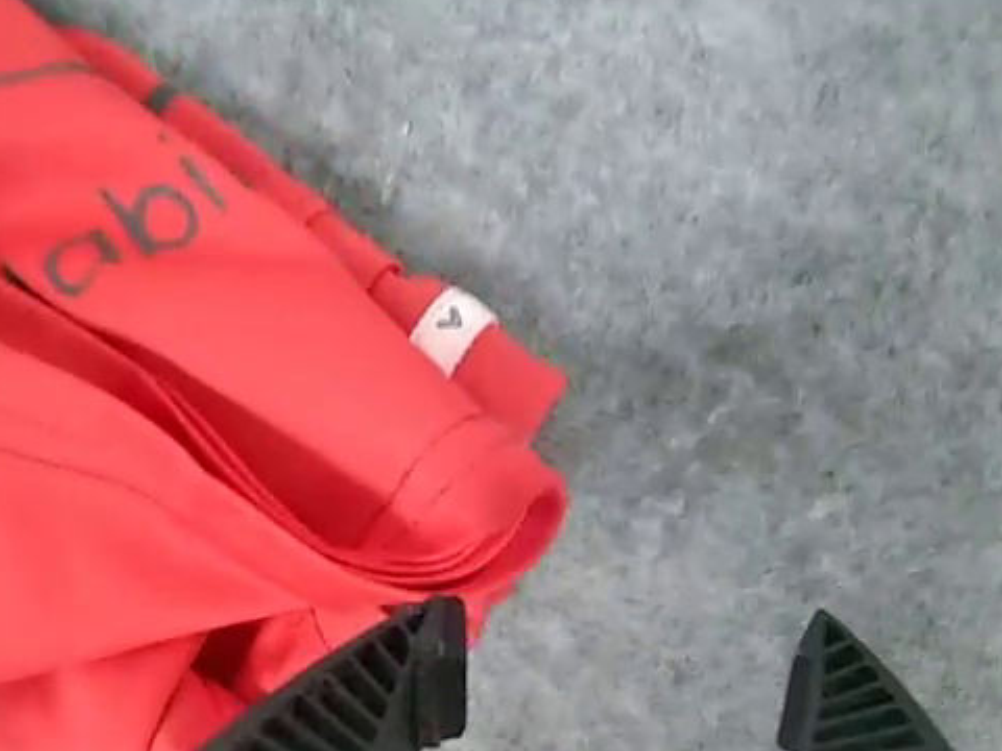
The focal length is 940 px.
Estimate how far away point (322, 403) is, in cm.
16.2
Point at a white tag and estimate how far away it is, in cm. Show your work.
Location: (447, 326)
Edge pixels: (428, 355), (475, 299)
Size in the image = √((475 - 428)² + (355 - 299)²) = 73 px
Real size ≈ 1.4 cm
Distance from the camera = focal length · real size / size in the image = 940 · 1.4 / 73 = 18.0 cm
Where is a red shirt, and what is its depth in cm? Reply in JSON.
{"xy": [51, 451], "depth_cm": 15.5}
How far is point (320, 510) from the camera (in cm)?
16.5
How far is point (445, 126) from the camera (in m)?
0.190
